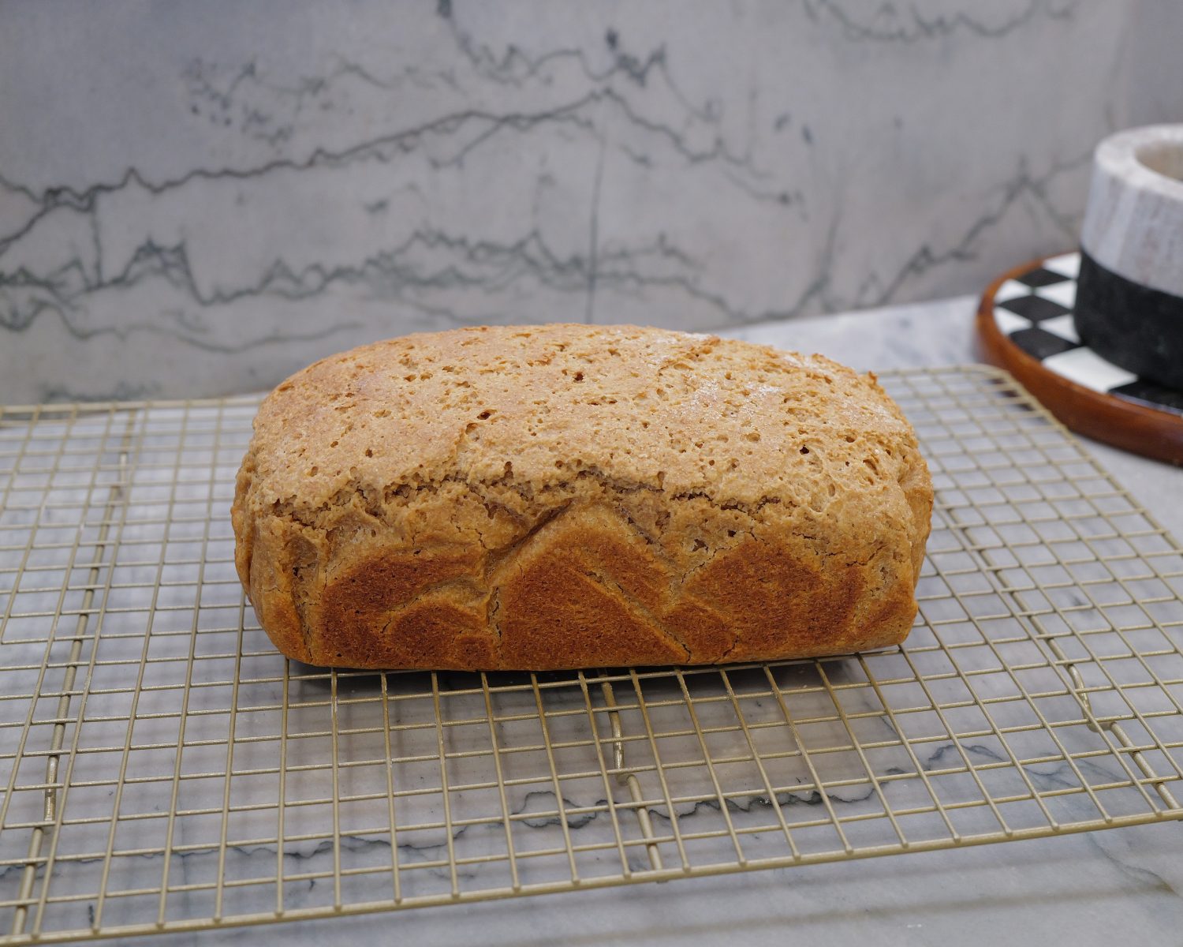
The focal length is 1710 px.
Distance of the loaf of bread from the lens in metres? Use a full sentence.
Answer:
From the viewpoint of this photo, the loaf of bread is 0.521m away.
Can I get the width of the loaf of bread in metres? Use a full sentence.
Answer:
In reality, the loaf of bread is 0.105m wide.
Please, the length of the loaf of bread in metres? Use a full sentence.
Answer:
The physical length of the loaf of bread comes to roughly 0.215m.
